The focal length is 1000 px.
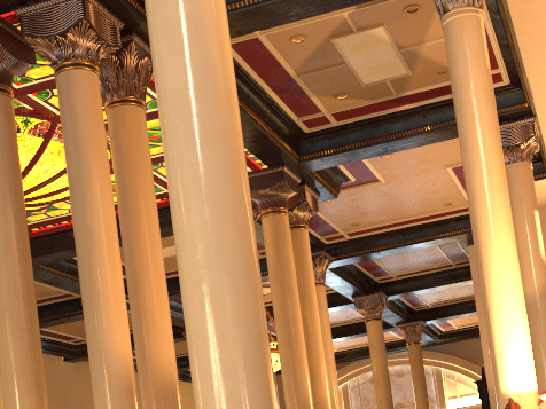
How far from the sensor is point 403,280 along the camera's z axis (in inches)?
846

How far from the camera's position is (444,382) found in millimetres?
28873

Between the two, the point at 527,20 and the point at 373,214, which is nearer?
the point at 527,20

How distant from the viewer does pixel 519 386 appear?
784cm

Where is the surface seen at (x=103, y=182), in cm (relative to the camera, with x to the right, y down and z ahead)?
(-139, -15, 876)

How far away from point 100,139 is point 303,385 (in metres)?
5.01

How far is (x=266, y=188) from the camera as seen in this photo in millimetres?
13310

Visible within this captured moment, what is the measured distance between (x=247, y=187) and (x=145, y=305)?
15.9 feet

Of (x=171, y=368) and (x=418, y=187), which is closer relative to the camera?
(x=171, y=368)

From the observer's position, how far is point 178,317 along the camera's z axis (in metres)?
21.1

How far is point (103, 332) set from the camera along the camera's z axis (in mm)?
8308

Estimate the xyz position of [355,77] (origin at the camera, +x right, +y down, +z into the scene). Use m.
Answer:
(0.91, -1.40, 11.85)

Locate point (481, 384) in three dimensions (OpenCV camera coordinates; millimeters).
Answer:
(3771, 3166, 17671)

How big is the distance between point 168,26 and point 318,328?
9419 millimetres

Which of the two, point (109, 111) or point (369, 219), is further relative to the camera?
point (369, 219)

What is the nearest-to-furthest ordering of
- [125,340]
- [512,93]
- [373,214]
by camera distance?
[125,340]
[512,93]
[373,214]

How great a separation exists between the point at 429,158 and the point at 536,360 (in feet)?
12.4

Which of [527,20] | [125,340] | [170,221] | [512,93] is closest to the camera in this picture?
[125,340]

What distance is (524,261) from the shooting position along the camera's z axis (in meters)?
12.4

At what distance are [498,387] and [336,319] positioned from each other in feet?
55.8

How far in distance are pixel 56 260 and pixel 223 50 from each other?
12007 millimetres

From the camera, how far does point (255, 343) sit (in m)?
4.25

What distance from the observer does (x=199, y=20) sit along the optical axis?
15.3ft
